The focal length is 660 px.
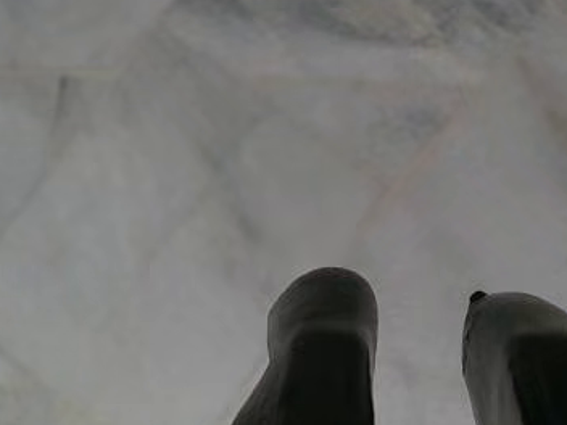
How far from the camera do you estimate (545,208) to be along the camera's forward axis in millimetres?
627

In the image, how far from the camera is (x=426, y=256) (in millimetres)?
646

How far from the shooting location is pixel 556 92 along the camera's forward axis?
2.092 feet

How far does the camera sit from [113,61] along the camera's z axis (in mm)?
746

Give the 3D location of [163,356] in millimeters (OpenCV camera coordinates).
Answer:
(-124, 151, 697)

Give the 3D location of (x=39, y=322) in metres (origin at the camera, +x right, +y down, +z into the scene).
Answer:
(-0.260, 0.119, 0.733)

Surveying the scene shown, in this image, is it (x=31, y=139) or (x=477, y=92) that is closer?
(x=477, y=92)

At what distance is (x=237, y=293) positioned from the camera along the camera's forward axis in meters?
0.685

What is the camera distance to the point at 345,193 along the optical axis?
67.0 cm

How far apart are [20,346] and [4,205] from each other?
6.14 inches

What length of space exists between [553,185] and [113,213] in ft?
1.507

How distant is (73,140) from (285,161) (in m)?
0.238

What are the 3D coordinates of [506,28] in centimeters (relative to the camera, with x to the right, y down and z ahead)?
(22.9, -19.0, 65.6)

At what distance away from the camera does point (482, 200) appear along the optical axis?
640 millimetres

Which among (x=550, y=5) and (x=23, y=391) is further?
(x=23, y=391)

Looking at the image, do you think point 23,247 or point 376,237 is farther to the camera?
point 23,247

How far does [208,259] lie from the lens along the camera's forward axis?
69.5cm

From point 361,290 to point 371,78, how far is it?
1.984 feet

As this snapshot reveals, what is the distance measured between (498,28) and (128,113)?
402 mm

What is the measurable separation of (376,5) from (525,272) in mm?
318

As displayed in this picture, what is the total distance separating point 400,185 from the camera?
65.9 cm
